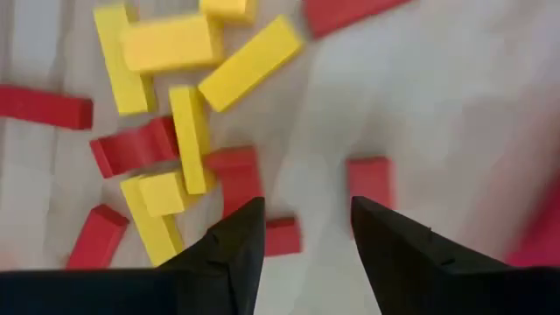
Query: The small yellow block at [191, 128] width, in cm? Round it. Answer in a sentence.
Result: The physical width of the small yellow block at [191, 128] comes out to 2 cm.
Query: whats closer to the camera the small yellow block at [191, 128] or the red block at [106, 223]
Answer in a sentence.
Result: Weighing the small yellow block at [191, 128] against the red block at [106, 223] for camera distance, the nearer is the small yellow block.
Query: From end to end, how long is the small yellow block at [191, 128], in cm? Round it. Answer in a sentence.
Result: The estimated length of the small yellow block at [191, 128] is 8 cm.
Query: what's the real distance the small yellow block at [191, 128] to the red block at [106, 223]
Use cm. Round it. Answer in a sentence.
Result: The actual distance between the small yellow block at [191, 128] and the red block at [106, 223] is close to 12 cm.
